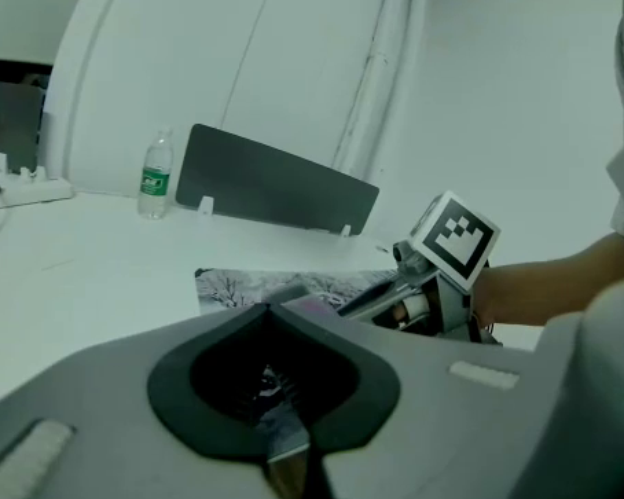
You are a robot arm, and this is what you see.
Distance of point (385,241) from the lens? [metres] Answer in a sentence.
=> The camera is 1.091 meters from point (385,241).
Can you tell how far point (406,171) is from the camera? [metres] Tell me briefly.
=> Roughly 0.982 meters.
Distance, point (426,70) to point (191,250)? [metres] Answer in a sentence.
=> That's roughly 1.314 meters.
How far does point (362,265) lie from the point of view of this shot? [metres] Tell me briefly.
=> Roughly 0.693 meters from the viewpoint.
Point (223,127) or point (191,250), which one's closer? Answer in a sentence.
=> Point (191,250) is closer.
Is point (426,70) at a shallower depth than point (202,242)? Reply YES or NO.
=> NO.
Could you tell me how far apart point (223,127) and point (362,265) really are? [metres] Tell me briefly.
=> Approximately 0.644 meters.
